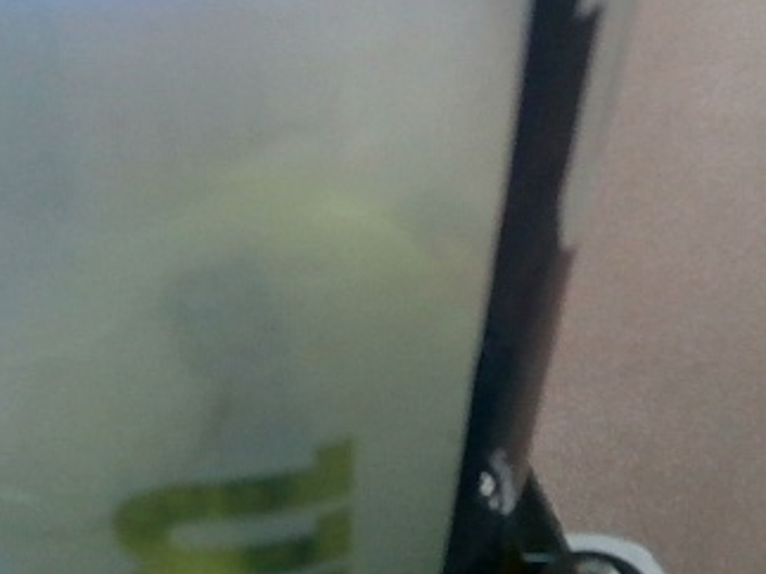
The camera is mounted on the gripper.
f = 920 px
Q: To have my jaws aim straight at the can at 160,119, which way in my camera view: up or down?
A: Up.
